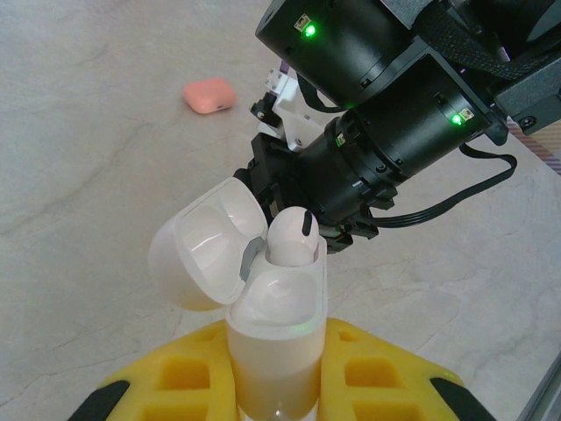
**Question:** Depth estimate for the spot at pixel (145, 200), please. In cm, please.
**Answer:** The camera is 32.2 centimeters from the spot at pixel (145, 200).

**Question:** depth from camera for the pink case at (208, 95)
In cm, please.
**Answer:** Maybe 40.6 centimeters.

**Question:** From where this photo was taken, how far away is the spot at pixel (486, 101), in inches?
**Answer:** It's roughly 6.0 inches from the lens.

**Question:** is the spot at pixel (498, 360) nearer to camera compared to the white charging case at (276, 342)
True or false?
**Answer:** false

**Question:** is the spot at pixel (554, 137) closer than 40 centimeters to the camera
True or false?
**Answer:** false

